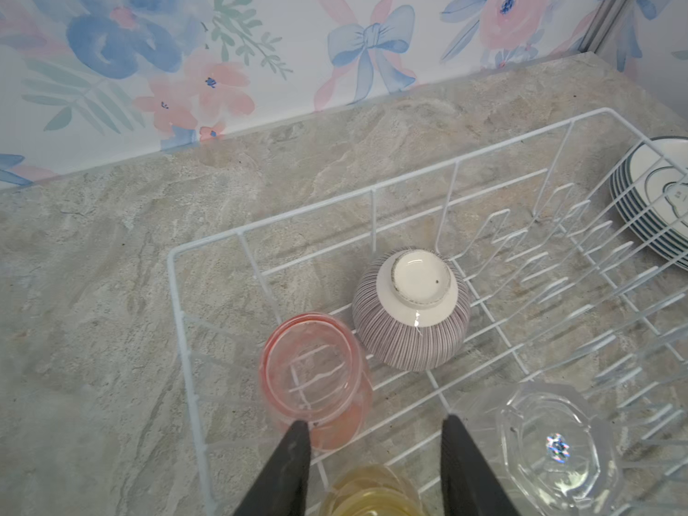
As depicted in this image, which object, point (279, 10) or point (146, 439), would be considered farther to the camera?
point (279, 10)

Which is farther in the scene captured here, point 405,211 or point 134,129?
point 134,129

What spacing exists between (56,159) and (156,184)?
13.7 cm

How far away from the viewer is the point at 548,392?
17.9 centimetres

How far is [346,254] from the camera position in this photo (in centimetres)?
36.3

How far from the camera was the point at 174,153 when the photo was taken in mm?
448

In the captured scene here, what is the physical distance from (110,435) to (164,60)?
38.3cm

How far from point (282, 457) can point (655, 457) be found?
0.357 m

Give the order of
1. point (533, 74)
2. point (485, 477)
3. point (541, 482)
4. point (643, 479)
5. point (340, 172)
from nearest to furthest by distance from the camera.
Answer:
point (485, 477) < point (541, 482) < point (643, 479) < point (340, 172) < point (533, 74)

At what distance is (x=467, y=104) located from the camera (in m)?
0.500

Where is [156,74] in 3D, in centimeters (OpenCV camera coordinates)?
(-22.9, -21.2, 40.6)

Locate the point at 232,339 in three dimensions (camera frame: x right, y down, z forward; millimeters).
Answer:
(-107, 74, 315)

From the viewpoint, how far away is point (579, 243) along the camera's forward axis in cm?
34.7

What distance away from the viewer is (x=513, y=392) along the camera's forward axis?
7.07 inches

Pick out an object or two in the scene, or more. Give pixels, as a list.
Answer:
- pink tumbler (314,382)

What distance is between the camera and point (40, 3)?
0.331 m

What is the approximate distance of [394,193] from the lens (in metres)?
0.408

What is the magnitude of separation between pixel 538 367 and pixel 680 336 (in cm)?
16.9
